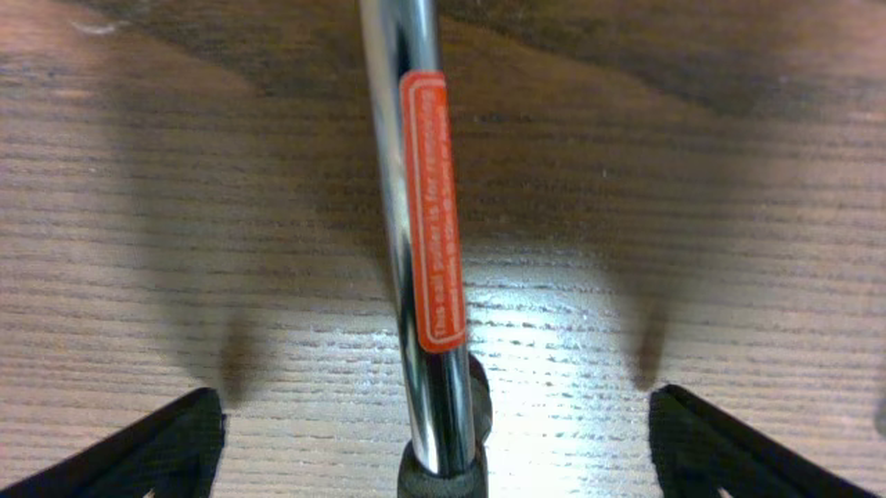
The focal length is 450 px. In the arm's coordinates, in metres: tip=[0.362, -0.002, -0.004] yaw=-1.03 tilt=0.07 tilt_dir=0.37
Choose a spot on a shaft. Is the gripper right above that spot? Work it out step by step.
Shaft: at (435, 396)
Spot straight below the gripper: (442, 382)
Gap right in the image ≈ -0.001 m
Gap up in the image ≈ 0.025 m (as if seen from straight overhead; perspective puts the point's pixel below the landing spot)
Image right, in the arm's axes = (cos(yaw), sin(yaw)) = (cos(-1.03), sin(-1.03)) = (0.515, -0.857)
Image up, in the arm's axes = (-sin(yaw), cos(yaw)) = (0.857, 0.515)
Move = gap right × image right + gap up × image up = -0.001 × (0.515, -0.857) + 0.025 × (0.857, 0.515) = (0.021, 0.014) m
Target = tip + move = (0.362, -0.002) + (0.021, 0.014) = (0.383, 0.012) m
Distance to move = √(0.021² + 0.014²) = 0.025 m
Lined up (within 0.02 m)? 0.025 ≥ 0.02, so no
